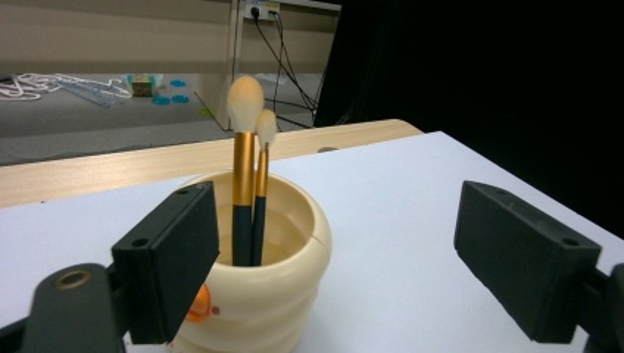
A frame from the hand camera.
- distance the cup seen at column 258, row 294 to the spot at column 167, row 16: 58.4 inches
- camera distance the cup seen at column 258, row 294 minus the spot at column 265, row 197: -2.2 inches
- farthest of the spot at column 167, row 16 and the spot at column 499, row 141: the spot at column 167, row 16
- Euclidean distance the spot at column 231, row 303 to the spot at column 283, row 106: 81.5 inches
